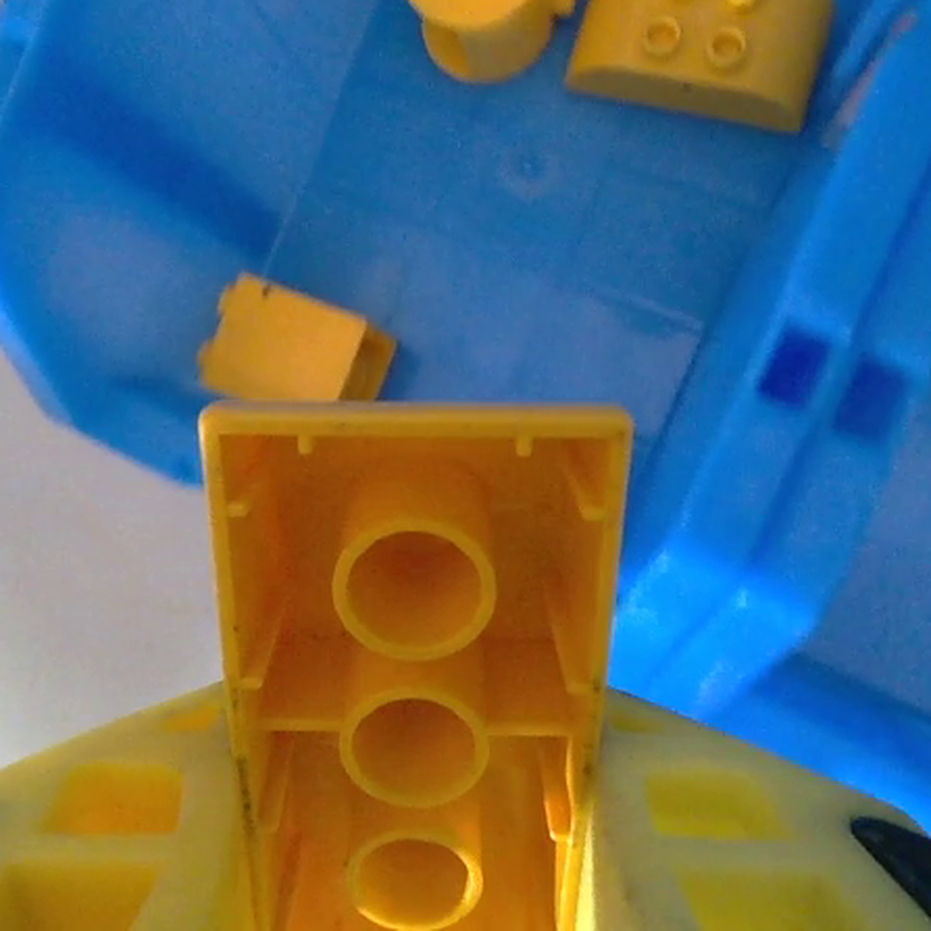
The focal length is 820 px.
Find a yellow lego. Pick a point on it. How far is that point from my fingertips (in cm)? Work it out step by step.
Where the fingertips would meet: pixel (416, 723), depth ≈ 9.4 cm
Yellow lego: pixel (711, 36), depth ≈ 19.8 cm
Ahead = object depth − fingertip depth = 19.8 − 9.4 = 10.4 cm
Right of the fingertips ≈ 7.4 cm
Down from the fingertips ≈ -13.0 cm
Distance = √(ahead² + right² + down²) = √(10.4² + 7.4² + (-13.0)²) = 18.2 cm
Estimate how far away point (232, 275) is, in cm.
23.0
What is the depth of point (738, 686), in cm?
13.3
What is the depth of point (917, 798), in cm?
15.5
